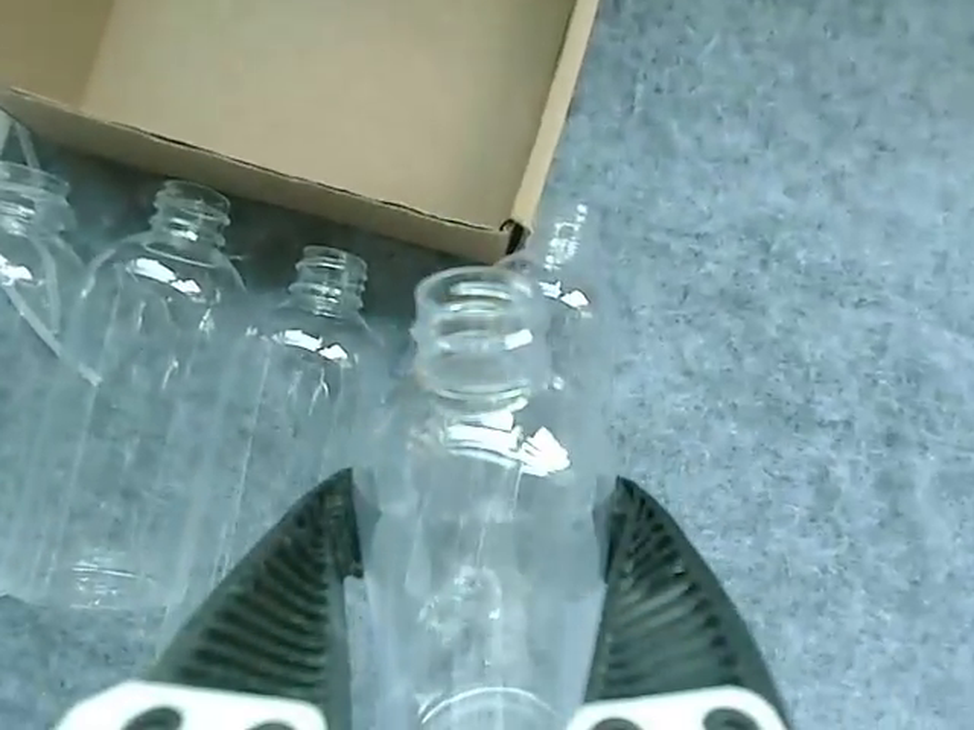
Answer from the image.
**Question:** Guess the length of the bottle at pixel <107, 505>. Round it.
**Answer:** ~12 centimeters

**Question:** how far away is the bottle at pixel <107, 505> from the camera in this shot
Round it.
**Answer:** ~20 centimeters

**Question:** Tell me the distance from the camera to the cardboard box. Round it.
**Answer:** ~21 centimeters

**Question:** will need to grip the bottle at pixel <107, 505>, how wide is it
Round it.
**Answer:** ~5 centimeters

